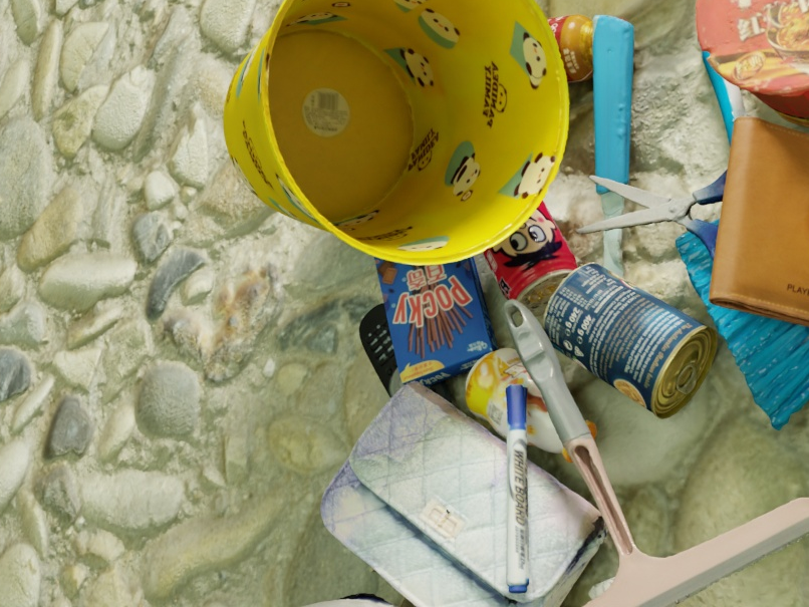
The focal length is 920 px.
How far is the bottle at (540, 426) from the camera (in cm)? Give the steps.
Opposite edges: (501, 347), (568, 461)
True span ~ 10.4 cm
Span in the image = sqrt((568 - 501)**2 + (461 - 347)**2) = 132 px
Distance = focal length * true span / span in the image = 920 * 10.4 / 132 = 72.5 cm
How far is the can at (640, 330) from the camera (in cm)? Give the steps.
Opposite edges: (554, 291), (699, 385)
True span ~ 12.9 cm
Span in the image = sqrt((699 - 554)**2 + (385 - 291)**2) = 173 px
Distance = focal length * true span / span in the image = 920 * 12.9 / 173 = 68.6 cm
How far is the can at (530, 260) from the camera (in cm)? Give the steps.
Opposite edges: (502, 293), (565, 239)
True span ~ 6.9 cm
Span in the image = sqrt((565 - 502)**2 + (293 - 239)**2) = 83 px
Distance = focal length * true span / span in the image = 920 * 6.9 / 83 = 76.5 cm
